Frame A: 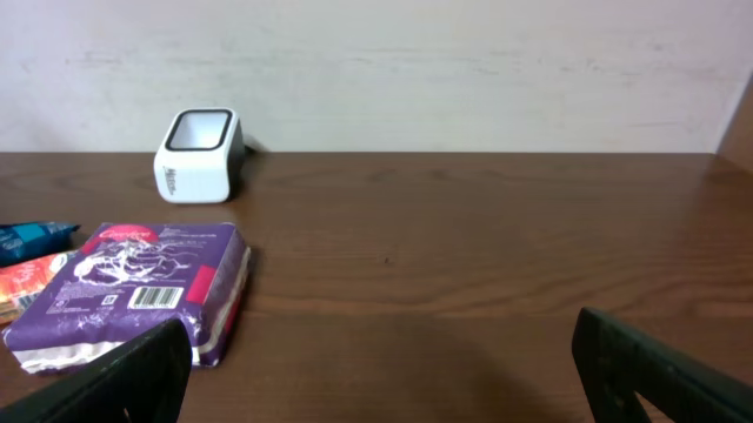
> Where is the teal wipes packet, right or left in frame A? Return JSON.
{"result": "left"}
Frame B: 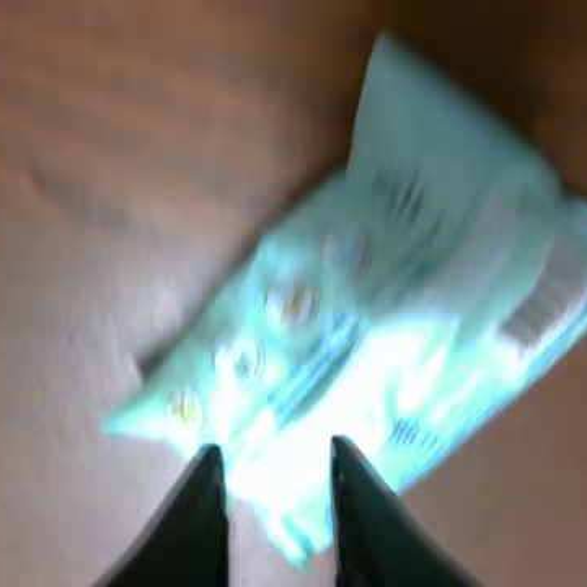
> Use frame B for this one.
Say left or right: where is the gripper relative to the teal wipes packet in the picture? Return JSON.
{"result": "left"}
